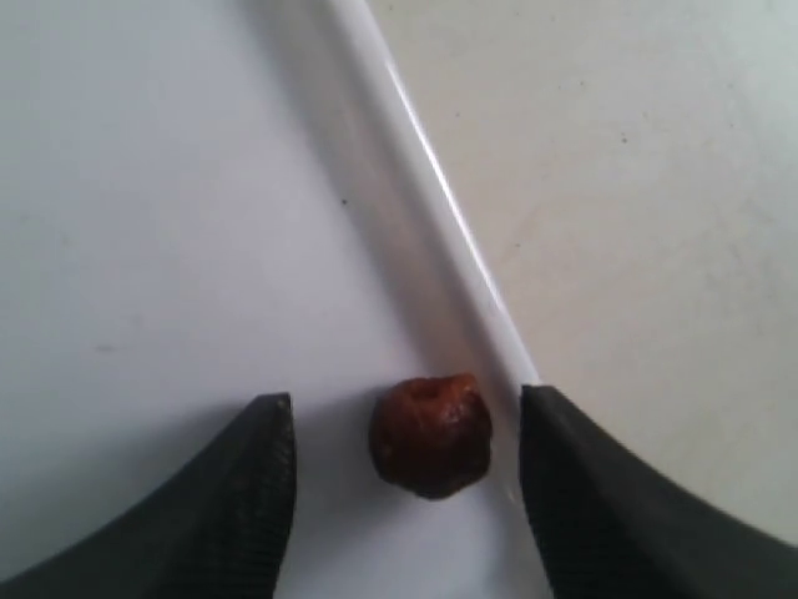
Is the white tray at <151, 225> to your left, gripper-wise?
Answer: Yes.
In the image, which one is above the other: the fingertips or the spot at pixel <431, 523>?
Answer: The fingertips.
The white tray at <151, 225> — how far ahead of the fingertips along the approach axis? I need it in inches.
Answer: 0.3
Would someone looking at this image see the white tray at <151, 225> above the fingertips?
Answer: Yes.
